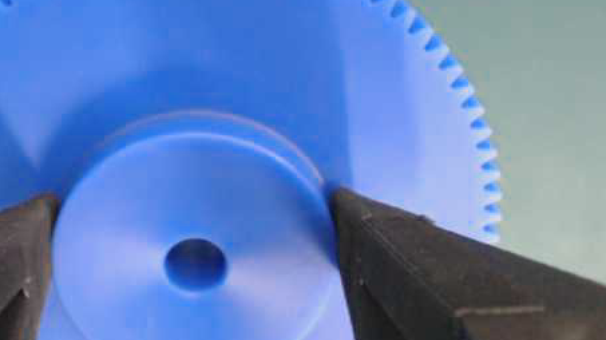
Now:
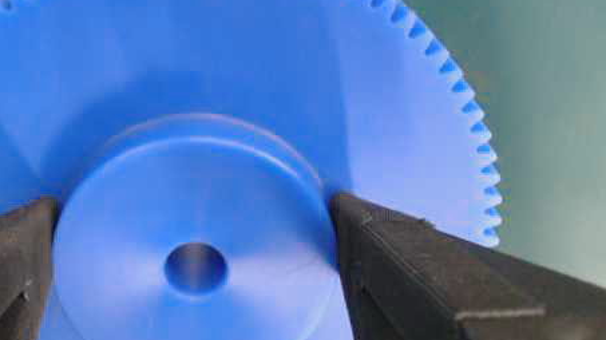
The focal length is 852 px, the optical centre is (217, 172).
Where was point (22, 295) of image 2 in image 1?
on the gripper
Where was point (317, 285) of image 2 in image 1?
moved
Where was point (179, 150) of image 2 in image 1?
moved
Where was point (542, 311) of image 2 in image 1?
on the gripper
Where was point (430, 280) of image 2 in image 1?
on the gripper
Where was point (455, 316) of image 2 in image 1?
on the gripper
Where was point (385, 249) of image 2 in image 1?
on the gripper
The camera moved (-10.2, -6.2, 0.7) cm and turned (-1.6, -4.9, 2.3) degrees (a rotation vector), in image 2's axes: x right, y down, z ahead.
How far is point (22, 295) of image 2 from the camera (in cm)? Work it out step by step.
Match in image 1: it moves with the camera, so can't triangulate
Depth ≈ 13.9 cm
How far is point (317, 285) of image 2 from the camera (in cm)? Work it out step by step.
Match in image 1: it moved, so can't triangulate
Depth ≈ 15.9 cm
